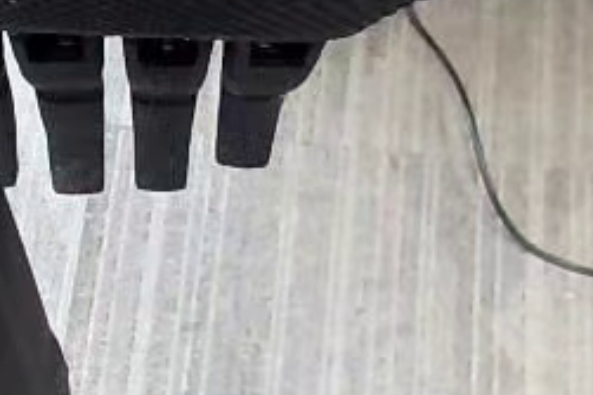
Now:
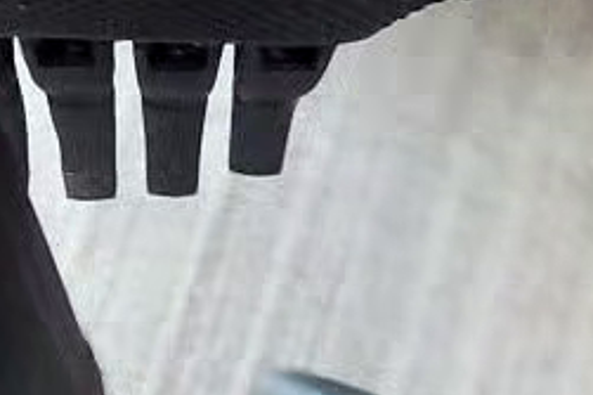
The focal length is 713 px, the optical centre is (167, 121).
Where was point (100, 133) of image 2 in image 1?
on the gripper
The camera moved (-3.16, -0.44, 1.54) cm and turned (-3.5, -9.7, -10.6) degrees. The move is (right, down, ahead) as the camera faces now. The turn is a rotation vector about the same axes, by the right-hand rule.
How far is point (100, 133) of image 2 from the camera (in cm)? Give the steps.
Match in image 1: it moves with the camera, so can't triangulate
Estimated depth ≈ 15.5 cm
